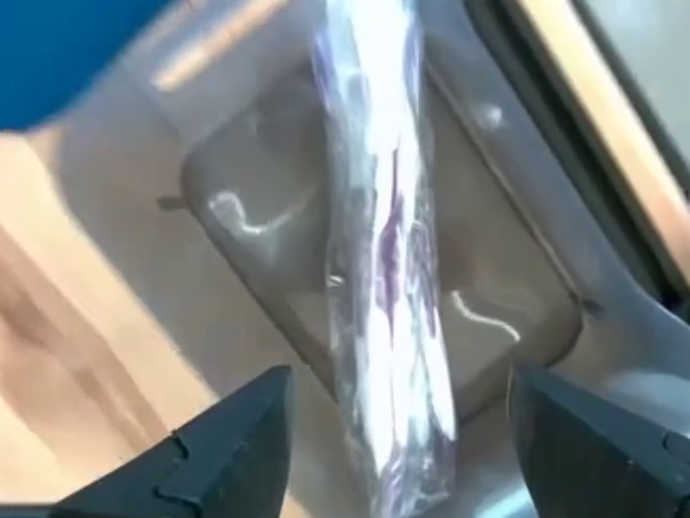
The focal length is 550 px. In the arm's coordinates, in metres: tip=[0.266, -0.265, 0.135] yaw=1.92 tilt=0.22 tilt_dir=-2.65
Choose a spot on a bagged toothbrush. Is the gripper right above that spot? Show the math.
Bagged toothbrush: pixel (390, 289)
Where the gripper would land: (399, 316)
Gap right in the picture ≈ -0.003 m
Gap up in the picture ≈ 0.010 m
Picture right, in the arm's axes = (cos(yaw), sin(yaw)) = (cos(1.92), sin(1.92)) = (-0.342, 0.940)
Picture up, in the arm's axes = (-sin(yaw), cos(yaw)) = (-0.940, -0.342)
Move = gap right × picture right + gap up × picture up = -0.003 × (-0.342, 0.940) + 0.010 × (-0.940, -0.342) = (-0.008, -0.006) m
Goal = tip + move = (0.266, -0.265) + (-0.008, -0.006) = (0.258, -0.271) m
Distance to move = √((-0.008)² + (-0.006)²) = 0.010 m
Lined up (within 0.02 m)? 0.010 < 0.02, so yes
